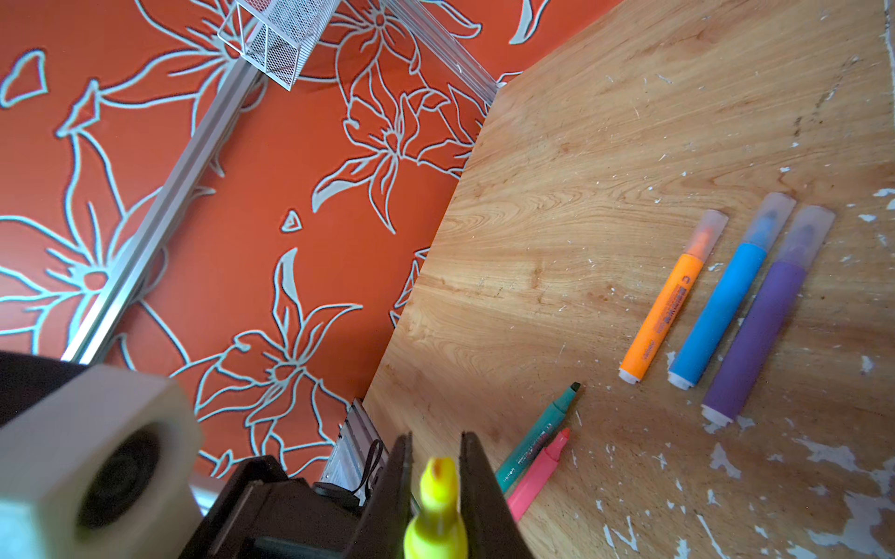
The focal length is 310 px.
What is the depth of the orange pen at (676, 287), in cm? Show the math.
Physical span ≈ 13.4 cm
Opposite edges: (626, 381), (718, 212)
Span in the image = √((718 - 626)² + (381 - 212)²) = 192 px
Distance from the camera = focal length × physical span / span in the image = 310 × 13.4 / 192 = 21.6 cm
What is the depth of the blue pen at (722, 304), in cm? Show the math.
Physical span ≈ 13.4 cm
Opposite edges: (677, 386), (784, 194)
Span in the image = √((784 - 677)² + (386 - 194)²) = 220 px
Distance from the camera = focal length × physical span / span in the image = 310 × 13.4 / 220 = 18.9 cm
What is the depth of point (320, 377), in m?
0.616
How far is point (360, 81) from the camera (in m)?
0.631
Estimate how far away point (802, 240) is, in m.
0.186
